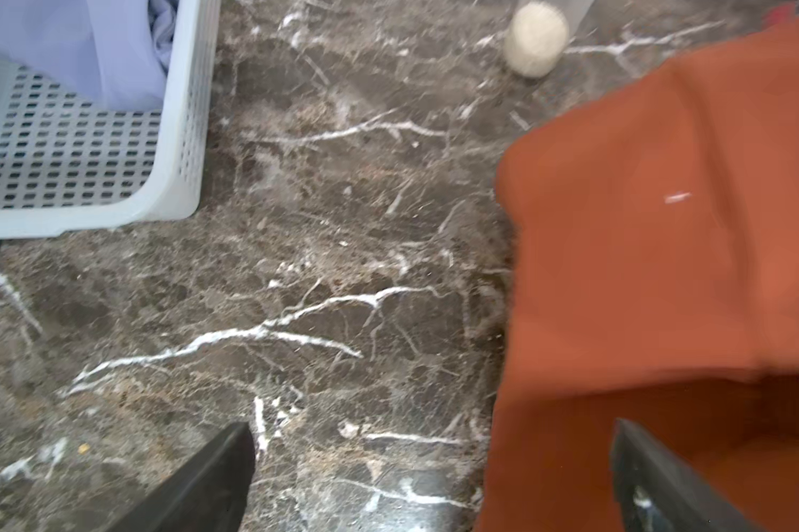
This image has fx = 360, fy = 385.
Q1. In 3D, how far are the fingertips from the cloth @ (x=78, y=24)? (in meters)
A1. 0.384 m.

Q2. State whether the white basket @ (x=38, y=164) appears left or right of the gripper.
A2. Left.

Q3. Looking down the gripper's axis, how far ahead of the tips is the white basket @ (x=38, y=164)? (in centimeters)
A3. 26.2 cm.

